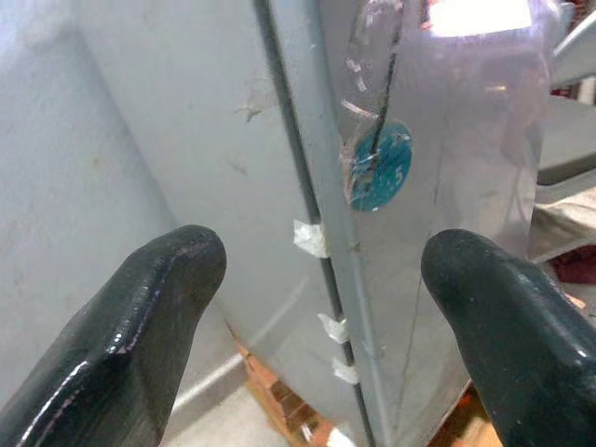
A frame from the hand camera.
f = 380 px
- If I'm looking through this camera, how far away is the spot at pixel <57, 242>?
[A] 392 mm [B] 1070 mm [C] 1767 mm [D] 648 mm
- D
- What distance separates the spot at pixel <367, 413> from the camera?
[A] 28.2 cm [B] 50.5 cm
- B
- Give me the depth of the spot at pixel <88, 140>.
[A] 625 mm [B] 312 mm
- A
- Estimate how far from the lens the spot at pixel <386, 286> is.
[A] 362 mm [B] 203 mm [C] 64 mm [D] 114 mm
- A
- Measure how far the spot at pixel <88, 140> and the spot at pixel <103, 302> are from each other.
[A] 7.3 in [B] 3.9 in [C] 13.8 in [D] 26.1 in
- D
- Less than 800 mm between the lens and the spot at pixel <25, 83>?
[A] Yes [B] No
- A
